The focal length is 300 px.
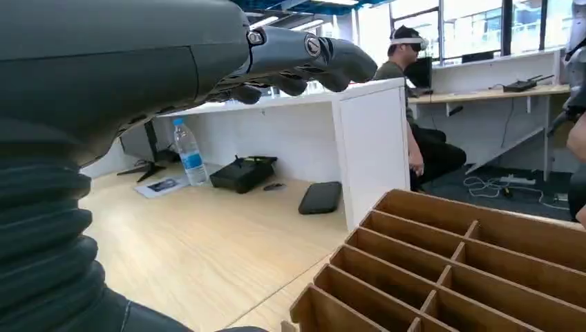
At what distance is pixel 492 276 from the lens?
0.692 feet

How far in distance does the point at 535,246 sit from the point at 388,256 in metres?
0.11

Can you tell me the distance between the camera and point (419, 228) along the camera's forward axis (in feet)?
0.91

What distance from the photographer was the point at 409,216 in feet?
1.02

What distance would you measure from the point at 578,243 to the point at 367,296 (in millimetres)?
157

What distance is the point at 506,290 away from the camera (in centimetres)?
20.4

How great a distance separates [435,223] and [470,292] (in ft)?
0.25

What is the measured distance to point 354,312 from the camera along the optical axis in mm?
241

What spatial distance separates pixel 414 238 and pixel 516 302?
9.2cm

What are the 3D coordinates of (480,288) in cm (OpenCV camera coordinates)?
(13.8, 8.8, 21.8)

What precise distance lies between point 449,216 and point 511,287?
0.282ft

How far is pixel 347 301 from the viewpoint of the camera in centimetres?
27.4

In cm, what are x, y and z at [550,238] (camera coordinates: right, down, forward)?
(19.5, 5.4, 22.5)

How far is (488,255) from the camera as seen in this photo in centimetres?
23.1

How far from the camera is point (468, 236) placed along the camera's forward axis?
243 millimetres

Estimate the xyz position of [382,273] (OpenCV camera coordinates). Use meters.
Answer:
(0.080, 0.093, 0.265)

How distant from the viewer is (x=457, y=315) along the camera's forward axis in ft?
0.70
